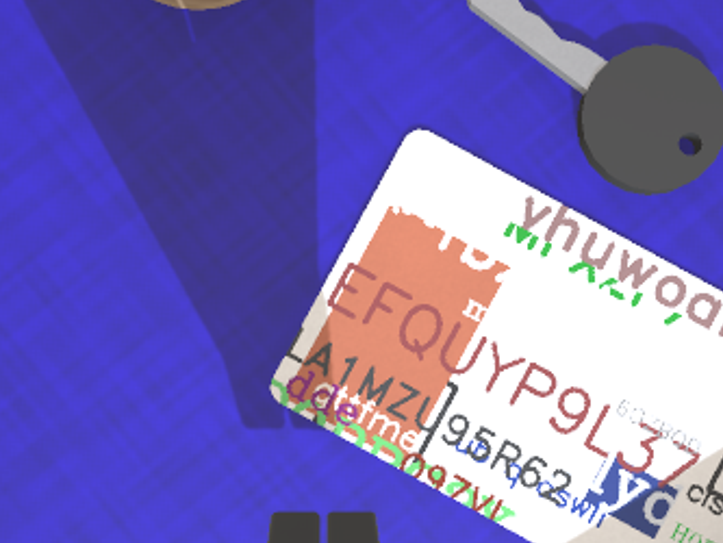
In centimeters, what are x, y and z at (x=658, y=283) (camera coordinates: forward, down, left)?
(16.4, 0.2, -5.2)

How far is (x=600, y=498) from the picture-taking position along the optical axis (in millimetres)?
159

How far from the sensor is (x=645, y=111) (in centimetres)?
16.5

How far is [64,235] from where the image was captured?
6.43 inches

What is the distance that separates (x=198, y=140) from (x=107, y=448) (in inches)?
2.21

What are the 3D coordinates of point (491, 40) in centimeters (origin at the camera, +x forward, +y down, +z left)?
(16.9, -4.0, -2.3)

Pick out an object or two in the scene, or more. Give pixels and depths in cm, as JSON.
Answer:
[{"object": "key", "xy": [622, 98], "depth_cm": 16.5}, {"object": "card", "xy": [556, 379], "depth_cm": 16.2}]

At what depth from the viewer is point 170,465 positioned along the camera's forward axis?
6.25 inches

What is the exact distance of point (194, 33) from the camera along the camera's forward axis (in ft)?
0.55

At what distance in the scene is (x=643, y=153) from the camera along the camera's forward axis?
16.4cm

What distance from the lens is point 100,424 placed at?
0.16 m

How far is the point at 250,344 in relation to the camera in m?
0.16
